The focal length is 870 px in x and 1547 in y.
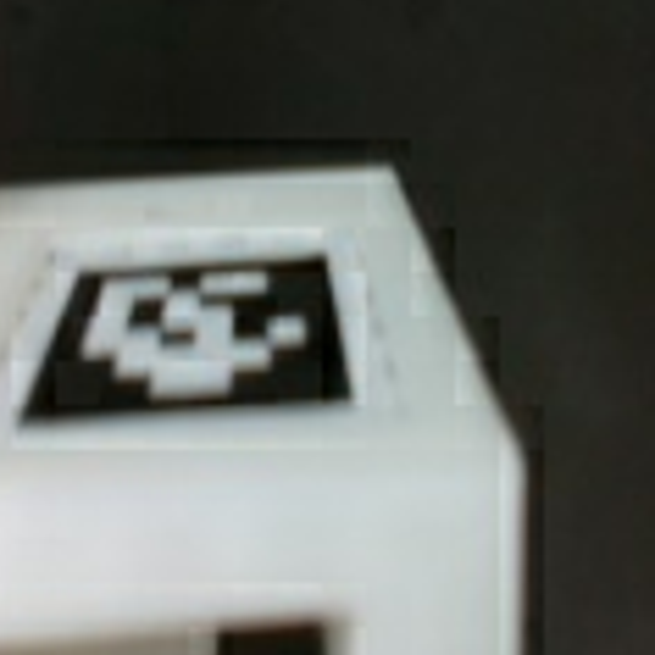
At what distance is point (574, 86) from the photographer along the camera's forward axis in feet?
0.433

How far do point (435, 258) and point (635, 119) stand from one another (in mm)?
32

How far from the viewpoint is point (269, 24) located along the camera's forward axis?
126 millimetres

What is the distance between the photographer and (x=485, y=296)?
138 millimetres

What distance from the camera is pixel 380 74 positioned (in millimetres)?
129

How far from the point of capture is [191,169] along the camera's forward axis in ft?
0.428

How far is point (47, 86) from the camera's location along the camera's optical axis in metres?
0.125

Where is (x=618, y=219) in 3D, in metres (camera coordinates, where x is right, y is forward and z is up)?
(0.045, 0.137, 0.009)

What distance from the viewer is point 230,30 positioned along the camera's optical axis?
126 mm

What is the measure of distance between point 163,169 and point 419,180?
0.039m

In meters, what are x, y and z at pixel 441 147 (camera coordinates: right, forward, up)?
(0.017, 0.132, 0.015)

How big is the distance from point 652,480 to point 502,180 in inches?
1.54

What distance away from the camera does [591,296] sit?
13.9 cm

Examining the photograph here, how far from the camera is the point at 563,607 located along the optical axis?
5.93 inches

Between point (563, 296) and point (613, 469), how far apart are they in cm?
1.9

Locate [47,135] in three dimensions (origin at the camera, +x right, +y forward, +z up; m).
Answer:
(-0.041, 0.127, 0.016)
